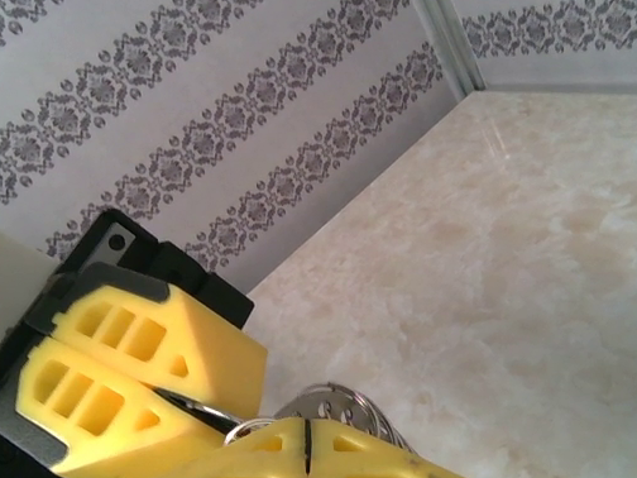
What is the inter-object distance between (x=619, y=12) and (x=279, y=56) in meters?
0.430

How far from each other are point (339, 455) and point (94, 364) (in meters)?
0.076

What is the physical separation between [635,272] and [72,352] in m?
0.447

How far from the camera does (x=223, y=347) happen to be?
122 millimetres

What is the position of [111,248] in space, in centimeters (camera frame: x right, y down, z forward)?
(-7.5, 0.3, 17.7)

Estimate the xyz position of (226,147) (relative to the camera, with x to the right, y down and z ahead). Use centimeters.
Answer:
(-13.4, -13.4, 73.1)

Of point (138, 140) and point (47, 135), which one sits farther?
point (138, 140)

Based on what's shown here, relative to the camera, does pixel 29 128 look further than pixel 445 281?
Yes

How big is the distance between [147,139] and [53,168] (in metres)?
0.125

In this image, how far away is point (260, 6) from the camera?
2.293 feet

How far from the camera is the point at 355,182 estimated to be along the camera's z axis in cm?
84.2

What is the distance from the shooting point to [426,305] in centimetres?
52.9

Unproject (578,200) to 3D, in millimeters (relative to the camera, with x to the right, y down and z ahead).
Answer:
(270, -40, 523)

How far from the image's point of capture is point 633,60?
0.617m

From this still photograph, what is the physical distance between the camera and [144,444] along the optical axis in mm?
103

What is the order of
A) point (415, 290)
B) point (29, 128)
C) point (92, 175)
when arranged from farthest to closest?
point (92, 175) → point (29, 128) → point (415, 290)

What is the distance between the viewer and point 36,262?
16.5 centimetres

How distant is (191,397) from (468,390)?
37.0 centimetres

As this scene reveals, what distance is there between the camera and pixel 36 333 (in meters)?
0.150

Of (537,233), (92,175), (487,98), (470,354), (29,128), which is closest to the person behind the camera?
(470,354)

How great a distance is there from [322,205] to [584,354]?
0.500 metres

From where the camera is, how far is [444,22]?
81.1 centimetres

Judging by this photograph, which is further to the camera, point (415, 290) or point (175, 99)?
point (175, 99)
